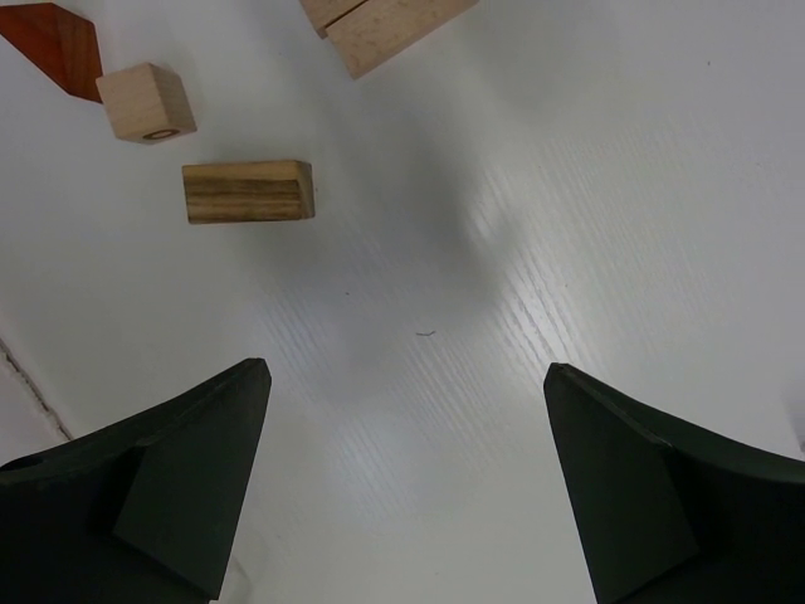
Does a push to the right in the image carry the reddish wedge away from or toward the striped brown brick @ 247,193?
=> toward
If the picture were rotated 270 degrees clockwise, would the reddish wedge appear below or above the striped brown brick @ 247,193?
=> below
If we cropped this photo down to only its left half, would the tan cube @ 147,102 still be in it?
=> yes
